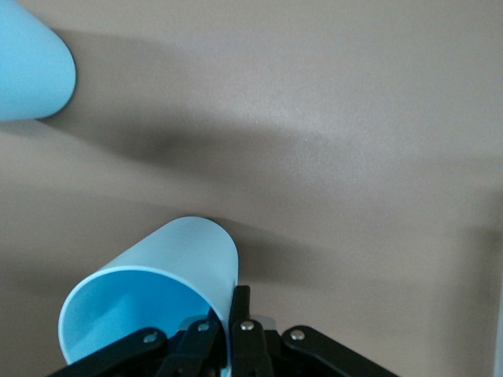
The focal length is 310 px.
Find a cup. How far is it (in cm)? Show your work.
Pixel: (37, 66)
Edges: (38, 20), (38, 117)
Size in pixels = 117 − 20 = 97 px
Actual size ≈ 5.3 cm
Depth = focal length × actual size ÷ size in pixels = 310 × 5.3 ÷ 97 = 16.9 cm
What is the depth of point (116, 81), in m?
0.199
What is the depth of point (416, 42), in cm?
19.6
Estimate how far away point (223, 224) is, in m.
0.215
